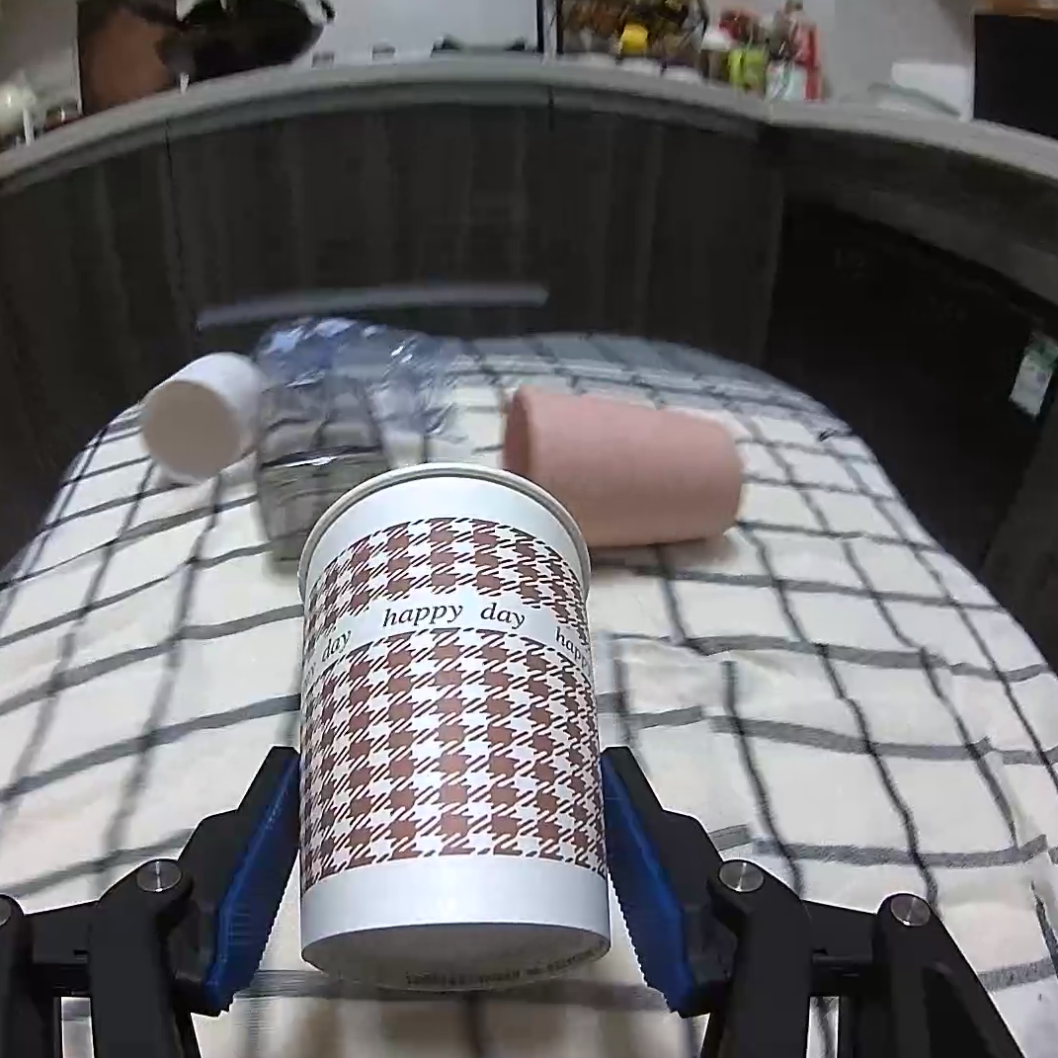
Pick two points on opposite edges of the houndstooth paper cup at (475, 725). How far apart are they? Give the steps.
Actual span ~ 5.2 cm
Edge pixels: (301, 727), (596, 725)
Span in pixels = sqrt((596 - 301)**2 + (727 - 725)**2) = 295 px
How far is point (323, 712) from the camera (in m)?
0.103
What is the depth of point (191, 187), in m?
0.723
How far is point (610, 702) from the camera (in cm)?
20.9
